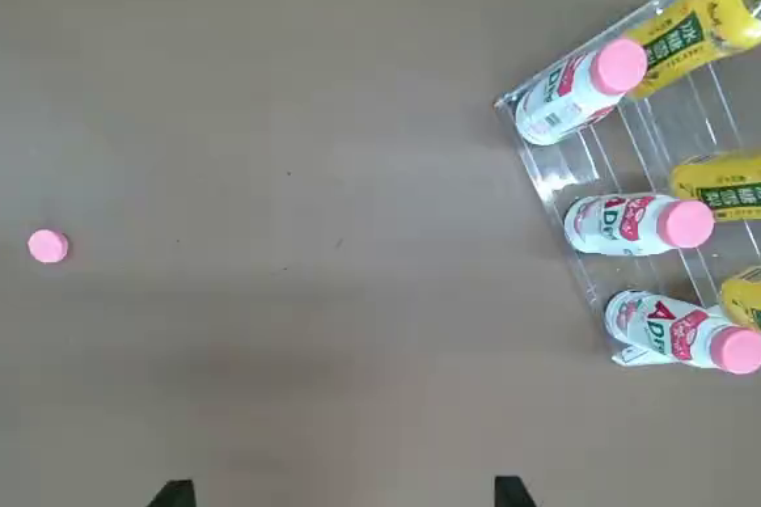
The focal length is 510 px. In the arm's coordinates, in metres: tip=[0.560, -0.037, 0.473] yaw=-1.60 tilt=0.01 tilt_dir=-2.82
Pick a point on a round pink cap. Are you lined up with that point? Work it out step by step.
Round pink cap: pixel (738, 347)
Spot straight below the gripper: (370, 299)
Offset right in the image ≈ 0.314 m
Offset up in the image ≈ -0.021 m
Image right, in the arm's axes = (cos(yaw), sin(yaw)) = (cos(-1.60), sin(-1.60)) = (-0.029, -1.000)
Image up, in the arm's axes = (-sin(yaw), cos(yaw)) = (1.000, -0.029)
Move = offset right × image right + offset up × image up = 0.314 × (-0.029, -1.000) + (-0.021) × (1.000, -0.029) = (-0.030, -0.313) m
Goal = tip + move = (0.560, -0.037) + (-0.030, -0.313) = (0.530, -0.350) m
Distance to move = √((-0.030)² + (-0.313)²) = 0.314 m
Lined up (within 0.02 m)? 0.314 ≥ 0.02, so no
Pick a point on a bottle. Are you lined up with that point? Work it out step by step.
Bottle: pixel (580, 91)
Spot straight below the gripper: (370, 299)
Offset right in the image ≈ 0.182 m
Offset up in the image ≈ 0.195 m
Image right, in the arm's axes = (cos(yaw), sin(yaw)) = (cos(-1.60), sin(-1.60)) = (-0.029, -1.000)
Image up, in the arm's axes = (-sin(yaw), cos(yaw)) = (1.000, -0.029)
Move = offset right × image right + offset up × image up = 0.182 × (-0.029, -1.000) + 0.195 × (1.000, -0.029) = (0.190, -0.188) m
Goal = tip + move = (0.560, -0.037) + (0.190, -0.188) = (0.750, -0.225) m
Distance to move = √(0.190² + (-0.188)²) = 0.267 m
Lined up (within 0.02 m)? 0.267 ≥ 0.02, so no
